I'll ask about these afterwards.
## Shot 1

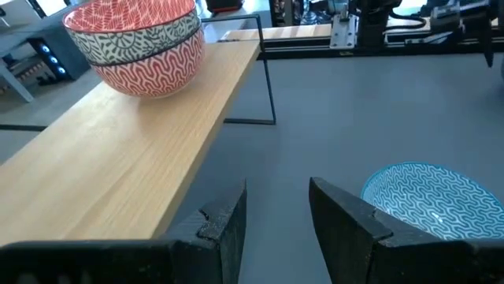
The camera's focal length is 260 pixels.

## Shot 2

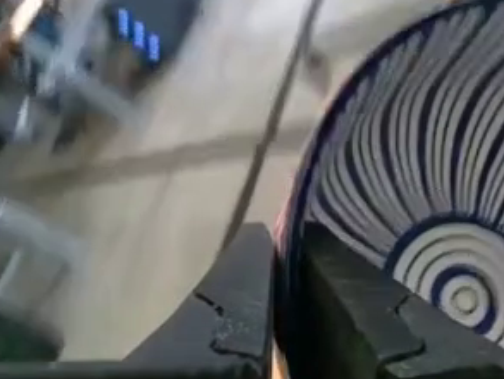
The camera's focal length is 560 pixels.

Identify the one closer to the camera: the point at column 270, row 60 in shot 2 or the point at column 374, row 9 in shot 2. the point at column 374, row 9 in shot 2
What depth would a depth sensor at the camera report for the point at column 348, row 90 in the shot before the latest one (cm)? 47.3 centimetres
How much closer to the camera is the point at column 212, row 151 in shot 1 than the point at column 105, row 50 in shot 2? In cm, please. 288.3 centimetres
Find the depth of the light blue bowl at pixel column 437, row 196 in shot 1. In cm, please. 26.3 centimetres
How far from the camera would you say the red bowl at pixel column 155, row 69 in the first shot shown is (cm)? 22.7 centimetres
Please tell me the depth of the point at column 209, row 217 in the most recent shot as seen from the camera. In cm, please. 205.6 centimetres
